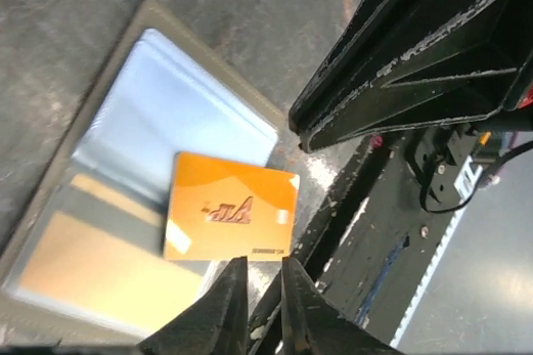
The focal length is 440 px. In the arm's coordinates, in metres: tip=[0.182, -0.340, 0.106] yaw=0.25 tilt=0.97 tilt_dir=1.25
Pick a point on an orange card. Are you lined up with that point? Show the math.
Orange card: pixel (230, 208)
Going straight down, the gripper lands at: (152, 232)
Error right in the image ≈ 0.044 m
Error up in the image ≈ 0.009 m
Image right, in the arm's axes = (cos(yaw), sin(yaw)) = (cos(0.25), sin(0.25)) = (0.969, 0.247)
Image up, in the arm's axes = (-sin(yaw), cos(yaw)) = (-0.247, 0.969)
Move = error right × image right + error up × image up = 0.044 × (0.969, 0.247) + 0.009 × (-0.247, 0.969) = (0.040, 0.020) m
Target = tip + move = (0.182, -0.340) + (0.040, 0.020) = (0.222, -0.320) m
Length of the move = √(0.040² + 0.020²) = 0.045 m
Lined up (within 0.02 m)? 0.045 ≥ 0.02, so no
